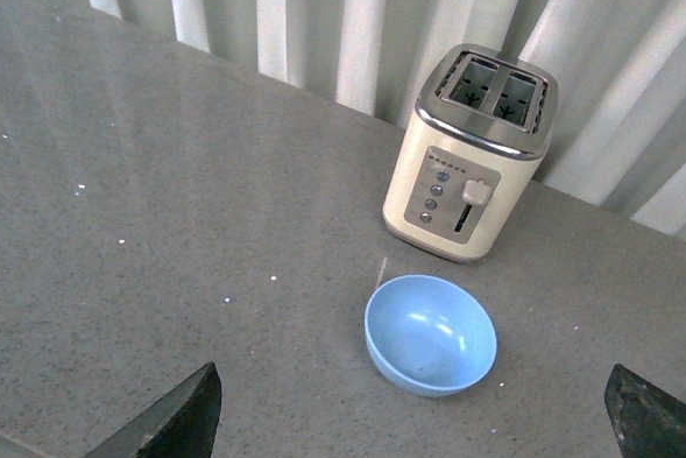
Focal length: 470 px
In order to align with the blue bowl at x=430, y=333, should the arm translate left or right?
Right, as far as I can tell.
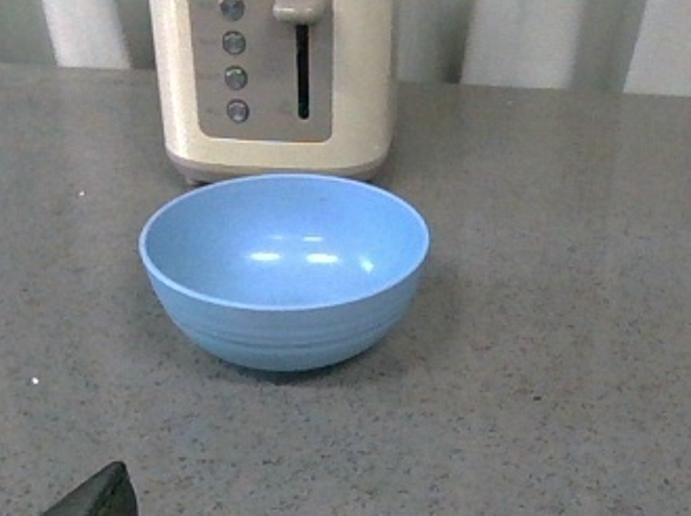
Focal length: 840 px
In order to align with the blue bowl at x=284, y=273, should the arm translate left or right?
Left, as far as I can tell.
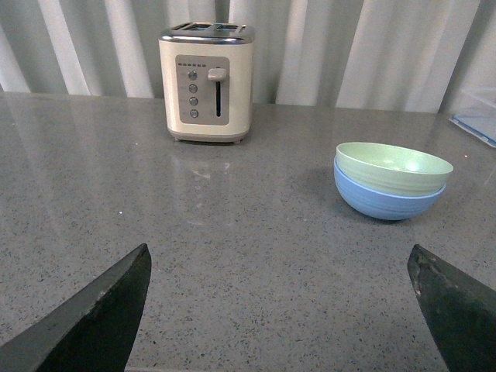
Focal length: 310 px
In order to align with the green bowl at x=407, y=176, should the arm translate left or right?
Right, as far as I can tell.
